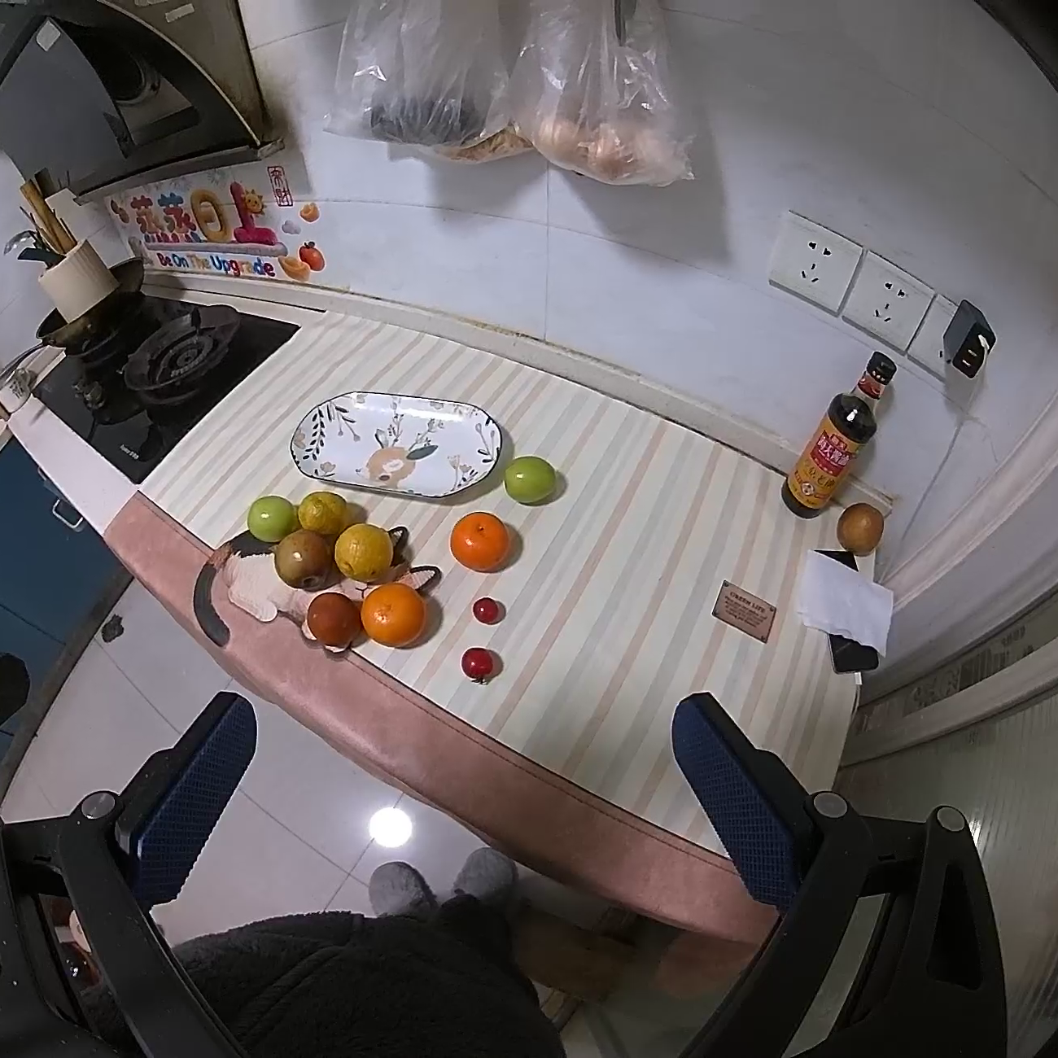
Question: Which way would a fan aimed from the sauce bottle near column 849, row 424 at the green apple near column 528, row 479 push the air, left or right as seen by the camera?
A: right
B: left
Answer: B

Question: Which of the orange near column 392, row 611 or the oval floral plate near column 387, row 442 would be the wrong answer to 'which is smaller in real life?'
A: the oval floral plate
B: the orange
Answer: A

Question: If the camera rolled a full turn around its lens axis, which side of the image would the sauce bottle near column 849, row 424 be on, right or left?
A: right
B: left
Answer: A

